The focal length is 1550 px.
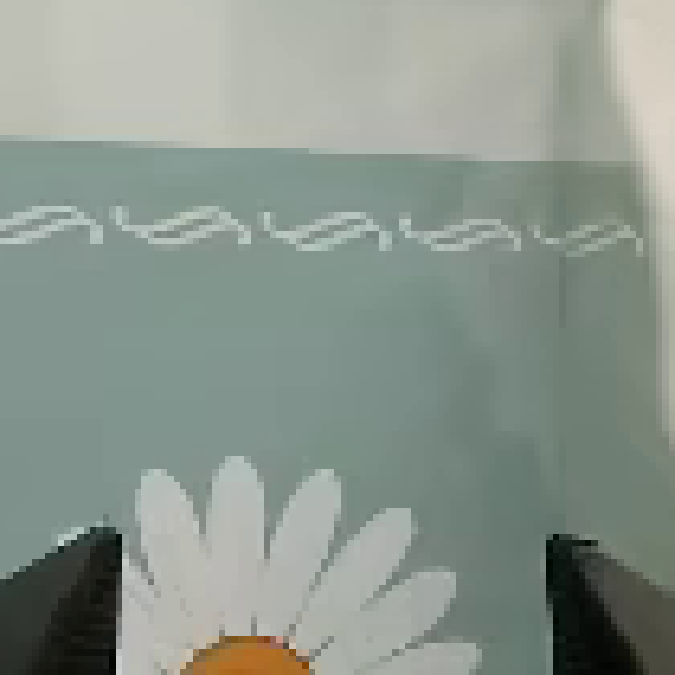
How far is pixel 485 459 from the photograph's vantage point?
1.226 feet

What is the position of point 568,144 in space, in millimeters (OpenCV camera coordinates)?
(58, -48, 384)

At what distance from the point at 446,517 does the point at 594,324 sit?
0.062 m

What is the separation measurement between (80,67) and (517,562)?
156mm

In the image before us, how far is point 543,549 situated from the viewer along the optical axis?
0.378 meters

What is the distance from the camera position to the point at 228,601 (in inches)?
13.85

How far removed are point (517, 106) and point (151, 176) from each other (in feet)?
0.307

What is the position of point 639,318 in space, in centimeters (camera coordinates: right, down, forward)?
(7.6, -0.5, 38.9)

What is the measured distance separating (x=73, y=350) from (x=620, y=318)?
13.7cm

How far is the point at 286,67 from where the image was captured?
36.0 centimetres

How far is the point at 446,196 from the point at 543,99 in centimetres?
3.6

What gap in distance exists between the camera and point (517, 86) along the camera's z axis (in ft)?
1.244

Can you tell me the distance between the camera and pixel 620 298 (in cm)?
38.8

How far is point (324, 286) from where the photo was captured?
36.1 centimetres

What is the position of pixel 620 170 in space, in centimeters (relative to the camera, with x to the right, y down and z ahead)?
(7.1, -4.2, 38.9)

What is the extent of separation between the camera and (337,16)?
36.4 cm

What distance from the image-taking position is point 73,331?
1.123 feet

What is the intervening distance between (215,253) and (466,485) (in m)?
0.083
